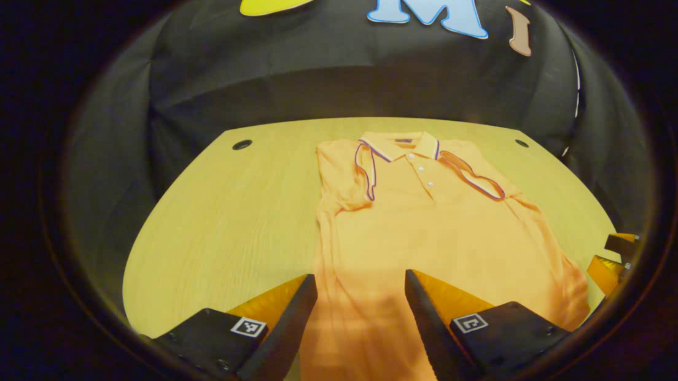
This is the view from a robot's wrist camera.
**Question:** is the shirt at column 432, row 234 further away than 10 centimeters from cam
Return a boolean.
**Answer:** True

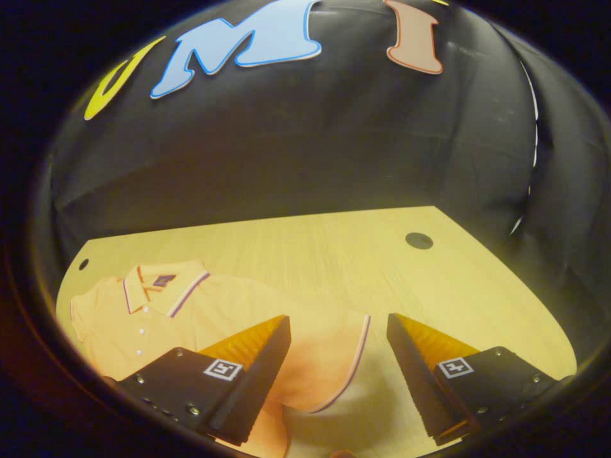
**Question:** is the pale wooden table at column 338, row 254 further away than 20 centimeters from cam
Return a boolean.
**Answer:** True

